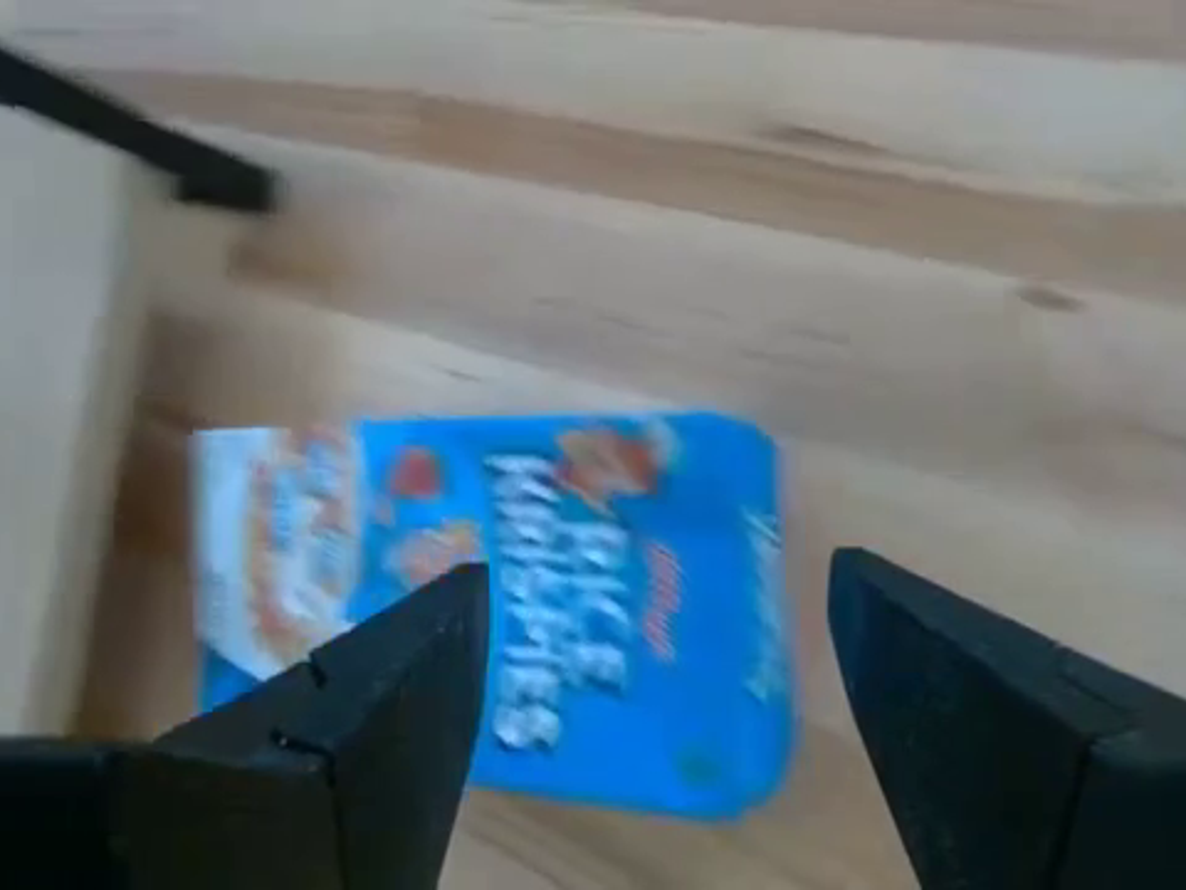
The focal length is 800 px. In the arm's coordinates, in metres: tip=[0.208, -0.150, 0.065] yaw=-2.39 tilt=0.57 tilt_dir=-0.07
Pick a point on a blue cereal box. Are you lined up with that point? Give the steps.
Blue cereal box: at (614, 508)
Spot straight below the gripper: (731, 559)
Error right in the image ≈ -0.022 m
Error up in the image ≈ 0.010 m
Image right, in the arm's axes = (cos(yaw), sin(yaw)) = (cos(-2.39), sin(-2.39)) = (-0.731, -0.683)
Image up, in the arm's axes = (-sin(yaw), cos(yaw)) = (0.683, -0.731)
Move = error right × image right + error up × image up = -0.022 × (-0.731, -0.683) + 0.010 × (0.683, -0.731) = (0.023, 0.008) m
New position = tip + move = (0.208, -0.150) + (0.023, 0.008) = (0.231, -0.142) m
Distance to move = √(0.023² + 0.008²) = 0.024 m
Lined up (within 0.02 m)? 0.024 ≥ 0.02, so no
